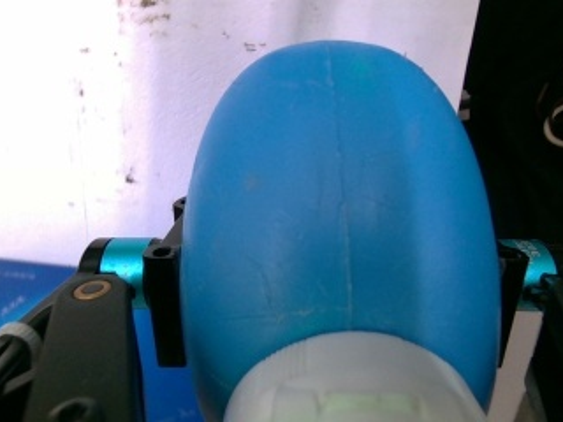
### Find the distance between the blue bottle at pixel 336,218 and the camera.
~6.8 cm

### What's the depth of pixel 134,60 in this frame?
~29.0 cm

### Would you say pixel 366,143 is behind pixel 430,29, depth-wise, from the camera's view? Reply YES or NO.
NO

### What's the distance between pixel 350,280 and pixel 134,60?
~28.6 cm

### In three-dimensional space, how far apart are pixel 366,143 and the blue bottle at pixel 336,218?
~1.6 cm

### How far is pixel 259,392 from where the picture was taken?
~5.5 cm

